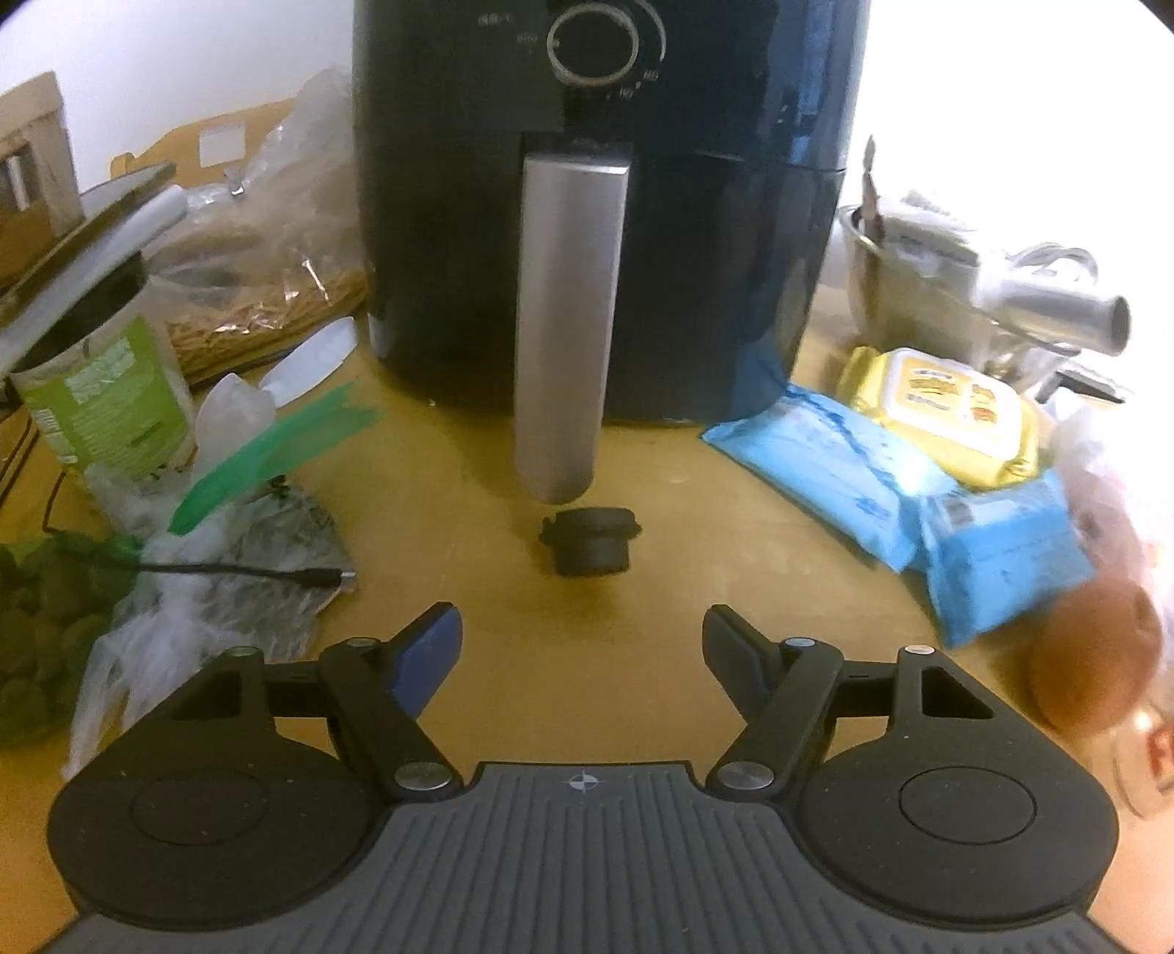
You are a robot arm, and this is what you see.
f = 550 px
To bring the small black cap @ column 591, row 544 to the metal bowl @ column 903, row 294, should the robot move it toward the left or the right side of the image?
right
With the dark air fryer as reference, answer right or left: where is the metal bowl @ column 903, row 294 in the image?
right
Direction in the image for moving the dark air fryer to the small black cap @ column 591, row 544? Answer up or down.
down
